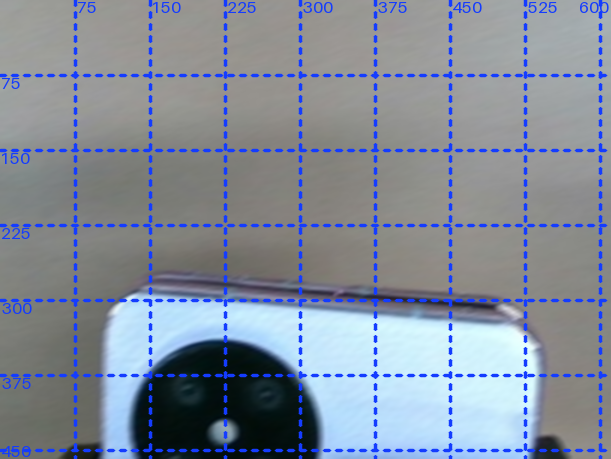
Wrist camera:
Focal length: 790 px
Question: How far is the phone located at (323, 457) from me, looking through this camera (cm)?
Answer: 13.9 centimetres.

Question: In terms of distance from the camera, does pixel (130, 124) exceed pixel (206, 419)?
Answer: Yes.

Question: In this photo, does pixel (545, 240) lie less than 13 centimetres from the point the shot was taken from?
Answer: No.

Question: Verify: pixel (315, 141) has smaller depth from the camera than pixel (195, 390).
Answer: No.

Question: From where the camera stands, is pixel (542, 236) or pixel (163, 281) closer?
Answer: Pixel (163, 281).

